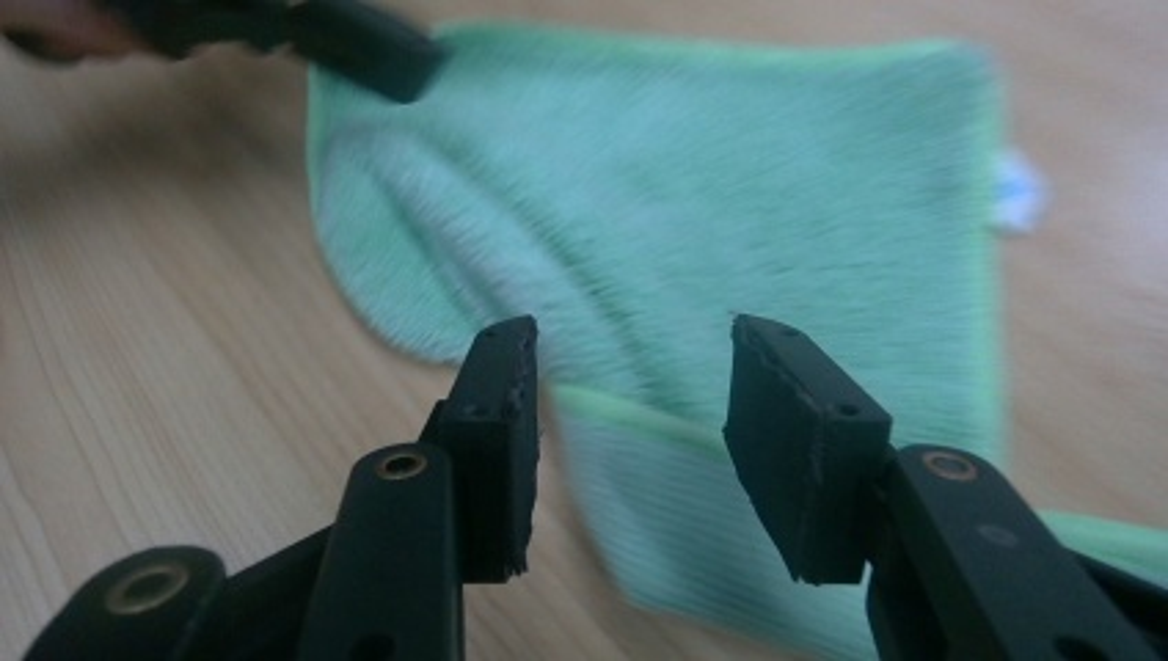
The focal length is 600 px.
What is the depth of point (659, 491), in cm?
15.8
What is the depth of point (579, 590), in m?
0.152
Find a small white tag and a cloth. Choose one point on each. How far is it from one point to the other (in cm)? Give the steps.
Small white tag: pixel (1015, 191), depth ≈ 19.4 cm
Cloth: pixel (717, 177), depth ≈ 20.5 cm
Difference across the image ≈ 9.5 cm
Depth difference = 20.5 - 19.4 = 1.1 cm
Straight-line distance = sqrt(difference across the image^2 + depth difference^2) = sqrt(9.5^2 + 1.1^2) = 9.6 cm
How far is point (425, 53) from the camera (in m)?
0.168
